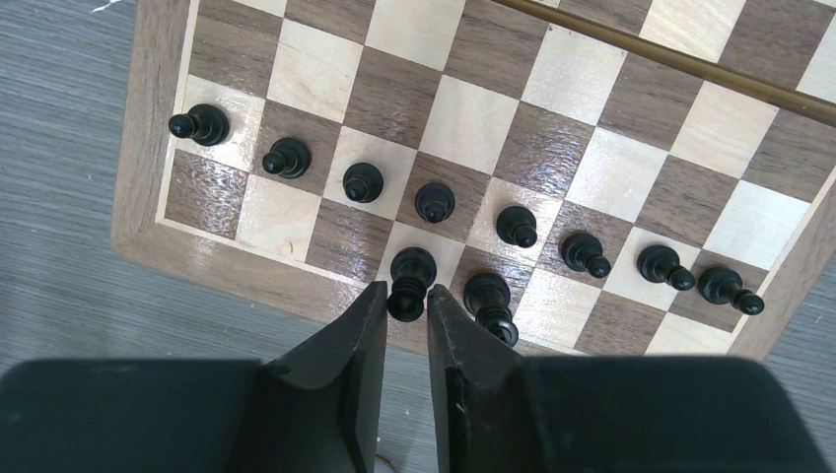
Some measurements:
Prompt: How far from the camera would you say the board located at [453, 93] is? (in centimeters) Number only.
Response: 15.9

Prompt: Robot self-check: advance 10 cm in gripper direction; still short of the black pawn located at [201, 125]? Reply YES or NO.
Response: NO

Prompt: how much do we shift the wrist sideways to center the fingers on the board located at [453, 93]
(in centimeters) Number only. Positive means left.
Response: -1.9

